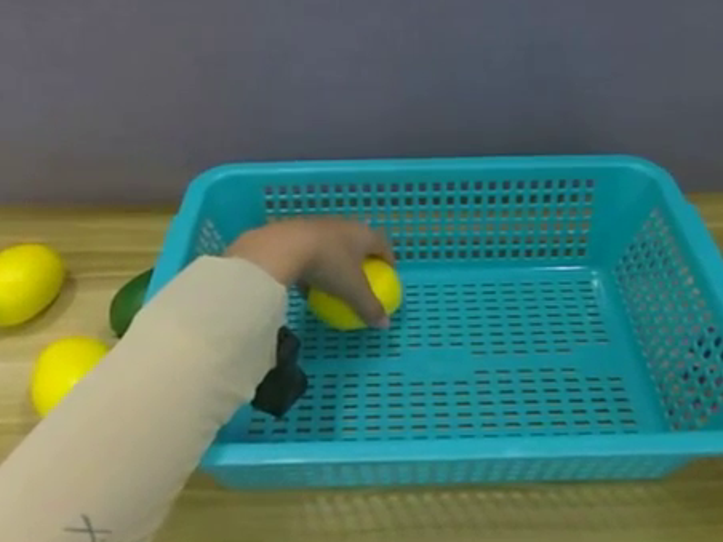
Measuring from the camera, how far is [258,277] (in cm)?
39.5

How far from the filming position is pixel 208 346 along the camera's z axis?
1.180 feet

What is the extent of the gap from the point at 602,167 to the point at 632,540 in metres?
0.277

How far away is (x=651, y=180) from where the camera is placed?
518 mm

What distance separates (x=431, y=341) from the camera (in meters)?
0.554

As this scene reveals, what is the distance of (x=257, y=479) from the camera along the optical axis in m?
0.447

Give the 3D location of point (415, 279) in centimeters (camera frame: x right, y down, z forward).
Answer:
(4.3, 0.7, 59.7)

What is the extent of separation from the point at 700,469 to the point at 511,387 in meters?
0.127

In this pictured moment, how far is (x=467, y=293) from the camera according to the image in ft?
1.923

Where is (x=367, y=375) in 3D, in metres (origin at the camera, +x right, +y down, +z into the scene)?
(0.005, 0.080, 0.533)

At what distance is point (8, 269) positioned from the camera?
557 millimetres

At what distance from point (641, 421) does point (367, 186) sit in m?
0.263

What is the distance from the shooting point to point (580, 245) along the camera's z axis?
583 millimetres

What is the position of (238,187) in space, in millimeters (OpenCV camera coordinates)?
(-90, -68, 547)

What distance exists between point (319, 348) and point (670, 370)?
9.45 inches

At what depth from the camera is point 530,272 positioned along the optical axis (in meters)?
0.596

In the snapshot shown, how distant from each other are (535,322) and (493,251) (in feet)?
0.236
